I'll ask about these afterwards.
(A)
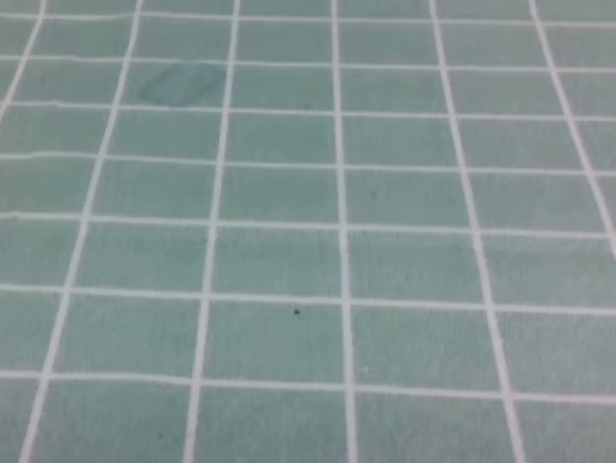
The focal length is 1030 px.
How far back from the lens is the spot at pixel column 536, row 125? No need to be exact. 44 cm
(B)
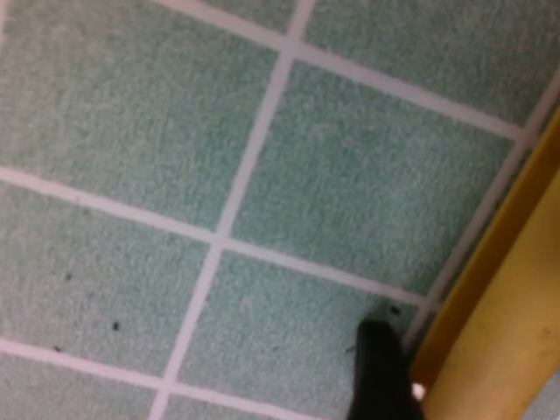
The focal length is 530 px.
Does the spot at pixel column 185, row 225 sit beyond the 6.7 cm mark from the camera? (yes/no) Yes
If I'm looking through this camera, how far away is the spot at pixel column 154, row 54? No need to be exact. 9 cm
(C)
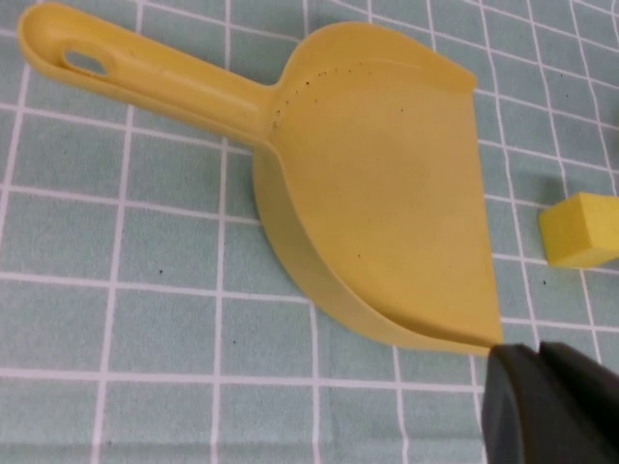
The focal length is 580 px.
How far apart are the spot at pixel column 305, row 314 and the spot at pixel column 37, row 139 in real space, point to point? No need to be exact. 16 cm
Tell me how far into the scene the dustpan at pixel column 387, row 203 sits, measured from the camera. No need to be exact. 36 cm
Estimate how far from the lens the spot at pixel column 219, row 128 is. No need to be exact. 27 cm
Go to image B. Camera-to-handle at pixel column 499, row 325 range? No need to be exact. 10 cm
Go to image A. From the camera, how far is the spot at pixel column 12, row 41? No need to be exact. 47 cm
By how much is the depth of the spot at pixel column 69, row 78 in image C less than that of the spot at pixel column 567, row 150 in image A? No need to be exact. 19 cm
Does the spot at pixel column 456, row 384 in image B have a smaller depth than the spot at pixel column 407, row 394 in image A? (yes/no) Yes
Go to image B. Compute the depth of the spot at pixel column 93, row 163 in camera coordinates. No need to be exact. 10 cm
